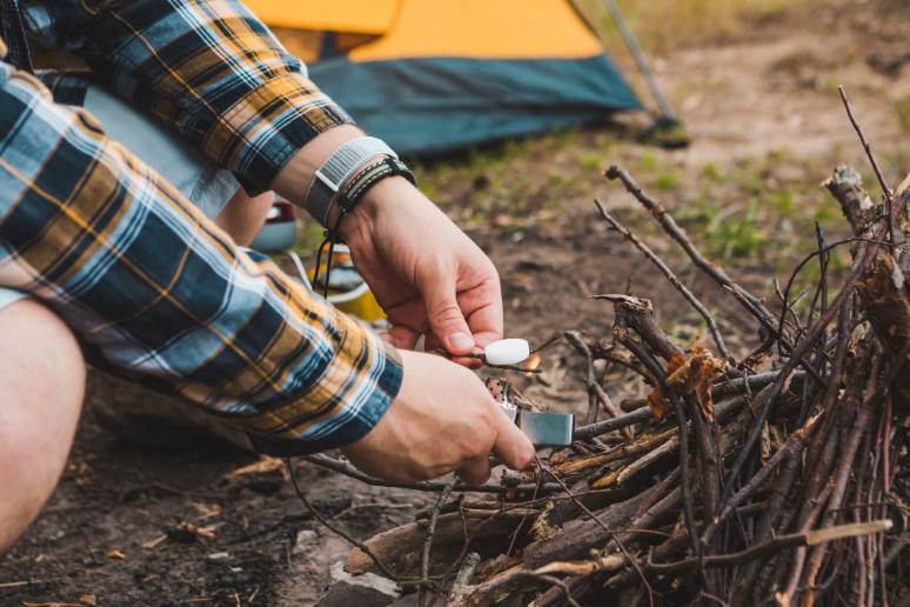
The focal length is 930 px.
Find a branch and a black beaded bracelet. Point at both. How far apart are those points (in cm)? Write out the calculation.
Branch: at (417, 486), depth ≈ 57.0 cm
Black beaded bracelet: at (352, 201), depth ≈ 60.9 cm
Difference in the image plane ≈ 18.4 cm
Depth difference = 60.9 - 57.0 = 3.9 cm
Straight-line distance = √(difference in the image plane² + depth difference²) = √(18.4² + 3.9²) = 18.8 cm
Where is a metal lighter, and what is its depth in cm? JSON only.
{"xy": [534, 419], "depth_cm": 53.2}
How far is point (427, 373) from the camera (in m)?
0.48
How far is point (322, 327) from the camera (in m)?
0.45
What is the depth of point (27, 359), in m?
0.42
